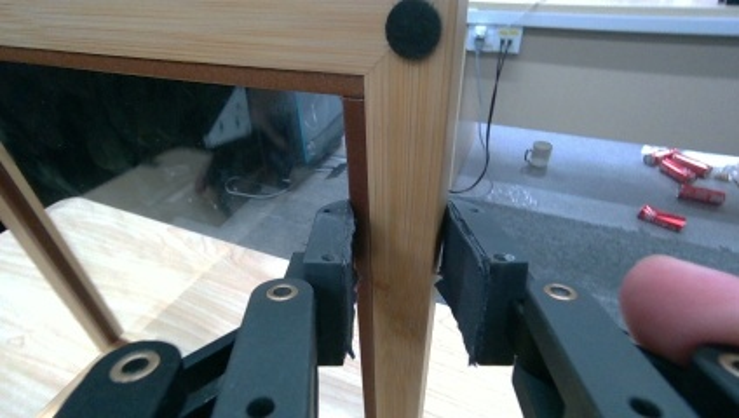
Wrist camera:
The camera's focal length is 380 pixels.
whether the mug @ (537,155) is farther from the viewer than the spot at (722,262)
yes
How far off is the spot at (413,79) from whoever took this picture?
7.7cm
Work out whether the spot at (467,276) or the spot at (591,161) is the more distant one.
the spot at (591,161)
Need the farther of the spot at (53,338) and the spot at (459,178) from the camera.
the spot at (459,178)
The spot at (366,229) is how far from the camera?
9.7cm
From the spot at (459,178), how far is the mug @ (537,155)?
40.2cm
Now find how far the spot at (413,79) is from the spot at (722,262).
171.1cm
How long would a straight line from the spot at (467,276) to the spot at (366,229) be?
2.8cm
